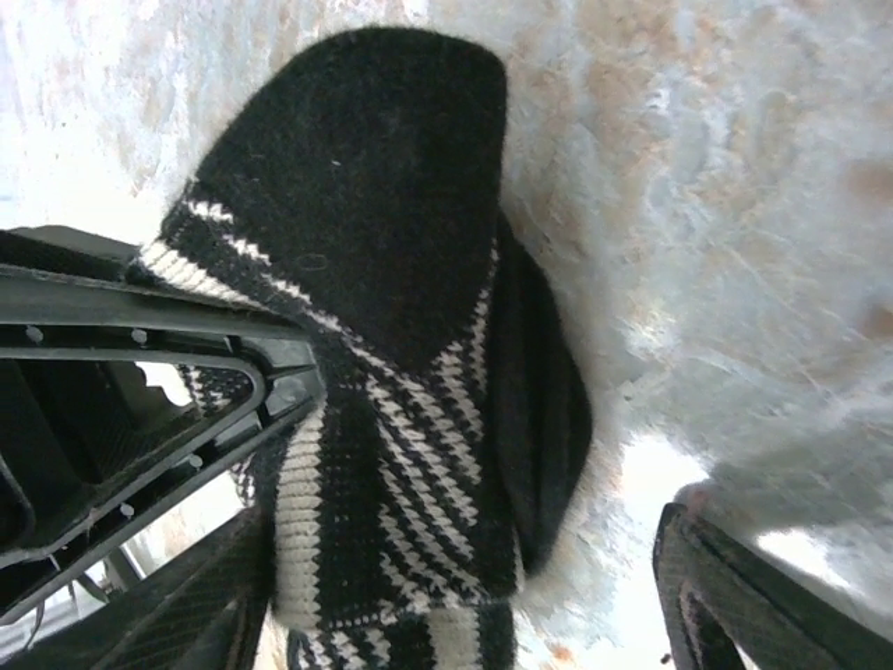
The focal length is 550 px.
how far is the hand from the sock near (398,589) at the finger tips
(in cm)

1.4 cm

